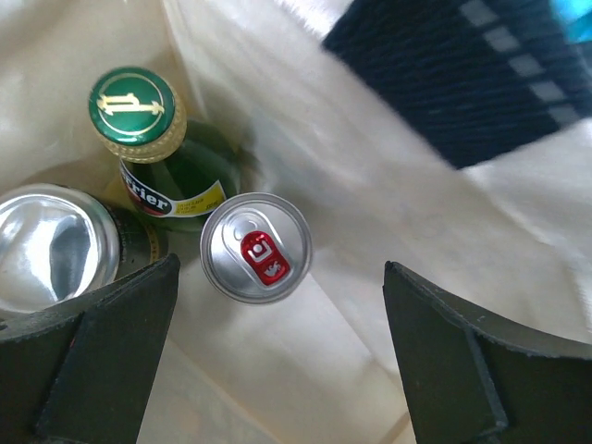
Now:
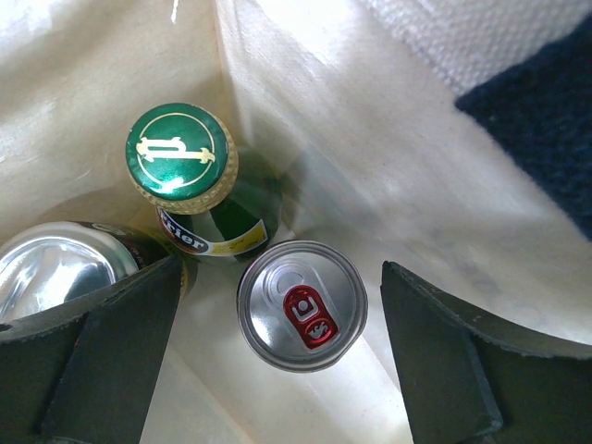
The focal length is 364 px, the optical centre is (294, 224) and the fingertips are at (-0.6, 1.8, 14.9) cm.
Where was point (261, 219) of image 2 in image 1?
[217, 180]
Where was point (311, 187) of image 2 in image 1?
[262, 149]
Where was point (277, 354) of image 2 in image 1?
[237, 292]
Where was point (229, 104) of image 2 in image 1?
[182, 79]
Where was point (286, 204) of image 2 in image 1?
[245, 174]
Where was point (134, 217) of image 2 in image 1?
[107, 188]
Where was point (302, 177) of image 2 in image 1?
[254, 141]
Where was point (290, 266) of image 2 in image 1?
[244, 215]
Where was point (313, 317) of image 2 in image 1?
[267, 258]
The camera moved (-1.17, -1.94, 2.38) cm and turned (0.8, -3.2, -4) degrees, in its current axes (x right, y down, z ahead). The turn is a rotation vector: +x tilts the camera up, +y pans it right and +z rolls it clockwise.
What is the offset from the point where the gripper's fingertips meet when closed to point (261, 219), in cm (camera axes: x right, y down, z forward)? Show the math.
Same point in image 1: (217, 180)
Lens distortion: small
Without the rotation = (217, 180) rotated by (-0.8, 3.2, 4) degrees = (241, 181)
Disparity in y = 181 − 219 = -38 px
Pixels from centre = 181 − 224 = -43 px
Depth = (focal length × move down − pixels from centre × move ahead) / disparity = (364 × (-1.94) − (-43) × 2.38) / (-38) = (-706.16 − (-102.34)) / (-38) = -603.82 / (-38) = 15.9 cm
Right of the camera = (x − centre x) × depth / focal length = (261 − 294) × 15.9 / 364 = -1.4 cm
Down from the camera = (y − centre y) × depth / focal length = (219 − 224) × 15.9 / 364 = -0.2 cm
Offset = (right, down, depth) − fingertips = (-1.4, -0.2, 15.9) − (-0.6, 1.8, 14.9) = (-0.8, -2.0, 1.0) cm
Between the fingers? no
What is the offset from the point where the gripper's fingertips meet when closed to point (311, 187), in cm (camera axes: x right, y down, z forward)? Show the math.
Same point in image 1: (262, 149)
Lens distortion: small
Without the rotation = (262, 149) rotated by (-0.8, 3.2, 4) degrees = (288, 153)
Disparity in y = 153 − 187 = -34 px
Pixels from centre = 153 − 224 = -71 px
Depth = (focal length × move down − pixels from centre × move ahead) / disparity = (364 × (-1.94) − (-71) × 2.38) / (-34) = (-706.16 − (-168.98)) / (-34) = -537.18 / (-34) = 15.8 cm
Right of the camera = (x − centre x) × depth / focal length = (311 − 294) × 15.8 / 364 = 0.7 cm
Down from the camera = (y − centre y) × depth / focal length = (187 − 224) × 15.8 / 364 = -1.6 cm
Offset = (right, down, depth) − fingertips = (0.7, -1.6, 15.8) − (-0.6, 1.8, 14.9) = (1.3, -3.4, 0.9) cm
Between the fingers? no
